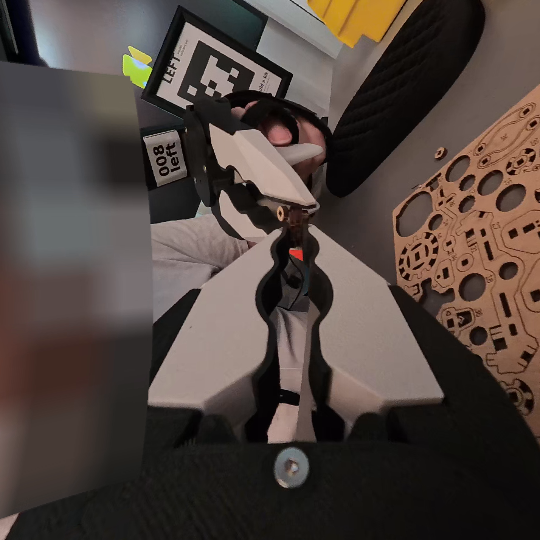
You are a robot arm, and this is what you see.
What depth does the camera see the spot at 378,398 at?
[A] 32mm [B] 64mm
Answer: [B] 64mm
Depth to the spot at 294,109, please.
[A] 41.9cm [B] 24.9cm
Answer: [B] 24.9cm
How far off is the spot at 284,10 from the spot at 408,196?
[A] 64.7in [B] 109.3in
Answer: [B] 109.3in
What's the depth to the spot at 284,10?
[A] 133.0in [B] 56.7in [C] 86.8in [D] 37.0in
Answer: [C] 86.8in
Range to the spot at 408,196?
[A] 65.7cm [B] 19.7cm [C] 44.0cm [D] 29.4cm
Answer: [B] 19.7cm
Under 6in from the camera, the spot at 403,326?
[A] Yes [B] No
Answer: [A] Yes
